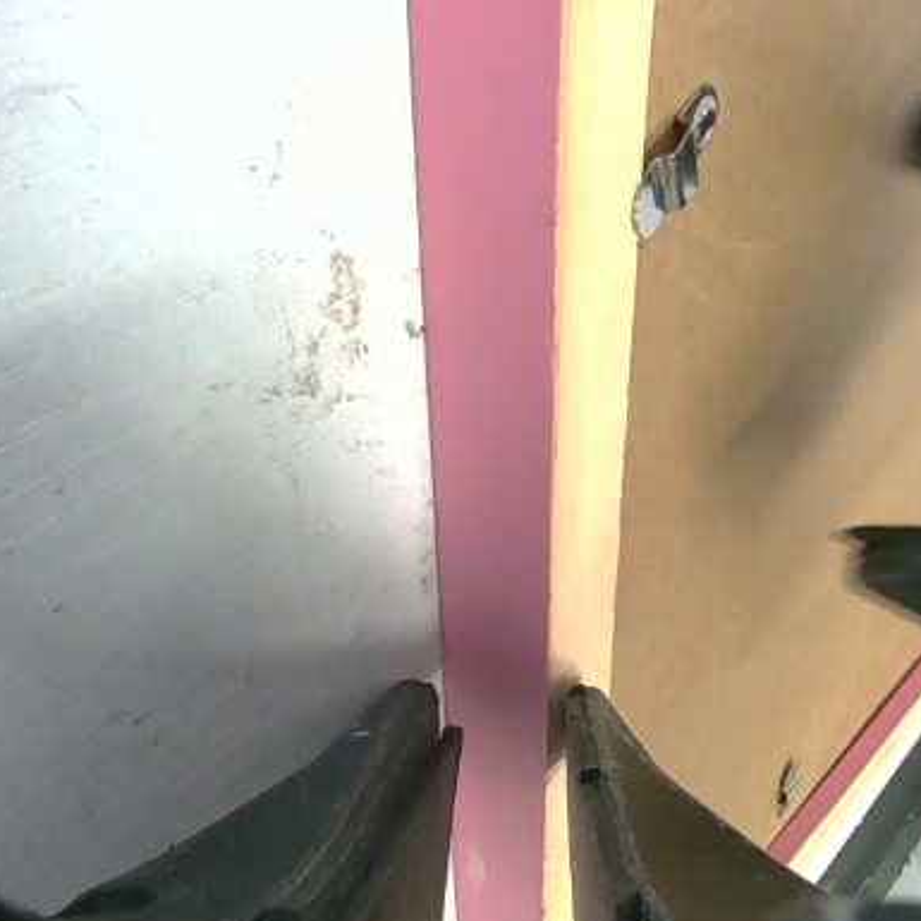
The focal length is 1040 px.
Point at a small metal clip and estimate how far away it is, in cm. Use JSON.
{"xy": [671, 180], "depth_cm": 13.2}
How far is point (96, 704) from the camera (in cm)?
10.8
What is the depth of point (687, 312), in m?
0.15
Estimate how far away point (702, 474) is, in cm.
18.0
